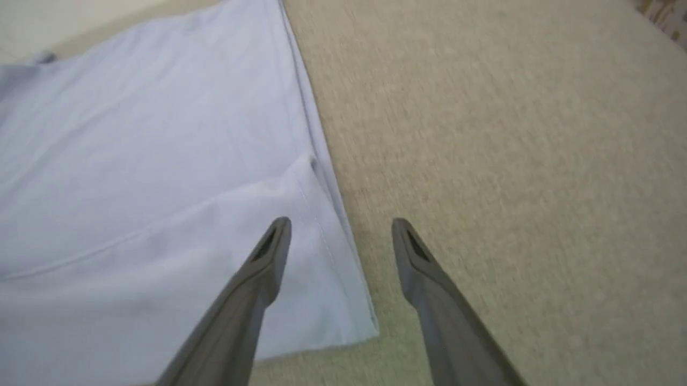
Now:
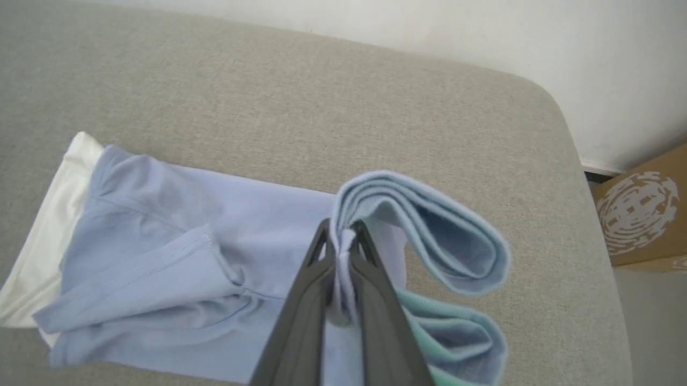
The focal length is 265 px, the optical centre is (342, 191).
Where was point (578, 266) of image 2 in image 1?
[631, 57]
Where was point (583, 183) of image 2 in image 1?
out of view
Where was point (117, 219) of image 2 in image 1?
out of view
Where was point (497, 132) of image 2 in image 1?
out of view
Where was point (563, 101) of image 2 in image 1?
out of view
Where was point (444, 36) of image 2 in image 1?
out of view
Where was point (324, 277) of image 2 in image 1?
on the gripper
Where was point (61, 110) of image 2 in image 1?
out of view
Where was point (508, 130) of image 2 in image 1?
out of view
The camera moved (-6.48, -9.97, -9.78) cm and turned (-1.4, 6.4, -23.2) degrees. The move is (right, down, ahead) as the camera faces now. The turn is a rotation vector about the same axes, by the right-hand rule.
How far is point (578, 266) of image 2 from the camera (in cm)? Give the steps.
In image 1: (631, 57)
Lens distortion: too large to triangulate
Estimated depth ≈ 28.9 cm
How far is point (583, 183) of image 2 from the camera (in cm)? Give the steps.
In image 1: out of view, so can't triangulate
Estimated depth ≈ 34.6 cm
